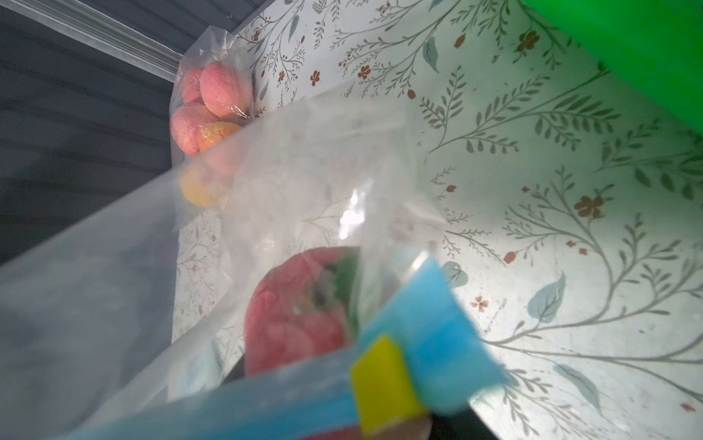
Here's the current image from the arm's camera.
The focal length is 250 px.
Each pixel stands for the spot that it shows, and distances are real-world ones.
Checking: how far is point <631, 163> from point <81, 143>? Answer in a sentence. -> The actual distance between point <631, 163> and point <81, 143> is close to 0.727m.
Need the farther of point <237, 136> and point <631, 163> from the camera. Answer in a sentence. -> Of point <237, 136> and point <631, 163>, the more remote from the camera is point <237, 136>.
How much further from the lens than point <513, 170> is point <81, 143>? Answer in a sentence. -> Relative to the camera, point <81, 143> is deeper than point <513, 170> by 0.284m.
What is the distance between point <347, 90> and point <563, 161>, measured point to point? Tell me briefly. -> Between point <347, 90> and point <563, 161>, the distance is 0.200m.
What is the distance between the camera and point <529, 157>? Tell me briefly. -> The scene depth at point <529, 157> is 0.168m.
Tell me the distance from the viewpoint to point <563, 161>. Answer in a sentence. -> From where the picture was taken, point <563, 161> is about 0.157m away.
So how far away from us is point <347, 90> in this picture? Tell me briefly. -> The range from the camera to point <347, 90> is 0.270m.
